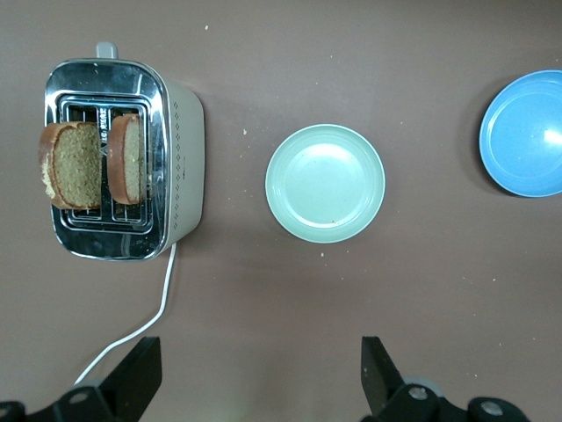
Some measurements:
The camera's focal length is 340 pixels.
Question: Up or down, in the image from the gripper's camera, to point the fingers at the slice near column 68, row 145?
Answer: up

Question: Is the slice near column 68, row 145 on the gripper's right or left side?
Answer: left

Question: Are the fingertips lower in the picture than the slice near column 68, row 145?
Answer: yes

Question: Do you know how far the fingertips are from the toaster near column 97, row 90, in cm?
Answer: 37.7

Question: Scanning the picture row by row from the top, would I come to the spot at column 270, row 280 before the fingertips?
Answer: yes

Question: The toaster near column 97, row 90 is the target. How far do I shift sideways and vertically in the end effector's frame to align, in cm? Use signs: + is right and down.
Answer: -21.0, -18.8

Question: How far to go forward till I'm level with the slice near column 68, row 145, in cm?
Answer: 23.6

